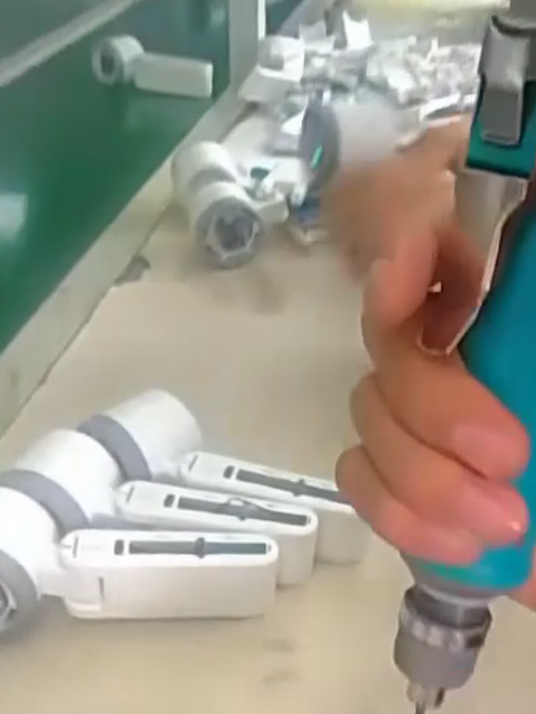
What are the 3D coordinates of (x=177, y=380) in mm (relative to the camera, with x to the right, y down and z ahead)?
(-61, 17, 610)

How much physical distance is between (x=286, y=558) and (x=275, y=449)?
0.432ft

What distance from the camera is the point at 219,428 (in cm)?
58.0

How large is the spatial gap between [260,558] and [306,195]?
45.7 centimetres

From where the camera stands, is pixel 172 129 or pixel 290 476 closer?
pixel 290 476

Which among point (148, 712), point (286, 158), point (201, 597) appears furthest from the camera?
point (286, 158)

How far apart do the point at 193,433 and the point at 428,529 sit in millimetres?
311

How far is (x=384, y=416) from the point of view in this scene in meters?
0.202

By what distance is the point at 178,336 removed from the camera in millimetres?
680

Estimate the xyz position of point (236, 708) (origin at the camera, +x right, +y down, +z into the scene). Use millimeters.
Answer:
(-15, 160, 395)

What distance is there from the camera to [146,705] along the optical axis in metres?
0.394

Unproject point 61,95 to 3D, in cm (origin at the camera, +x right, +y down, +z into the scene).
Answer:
(-26.2, -33.0, 119.4)

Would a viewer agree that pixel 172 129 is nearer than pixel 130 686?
No

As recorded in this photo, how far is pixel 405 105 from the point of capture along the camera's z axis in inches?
43.33

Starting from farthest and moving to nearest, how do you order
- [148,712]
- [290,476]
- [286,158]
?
[286,158] → [290,476] → [148,712]

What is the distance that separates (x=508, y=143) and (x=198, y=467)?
325 mm

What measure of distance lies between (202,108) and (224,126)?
80mm

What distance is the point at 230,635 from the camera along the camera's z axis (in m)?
0.432

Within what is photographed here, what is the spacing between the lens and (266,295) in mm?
748

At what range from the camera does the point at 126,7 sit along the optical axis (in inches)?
75.04

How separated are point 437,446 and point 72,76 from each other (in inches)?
42.60

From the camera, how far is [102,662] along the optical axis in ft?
1.349
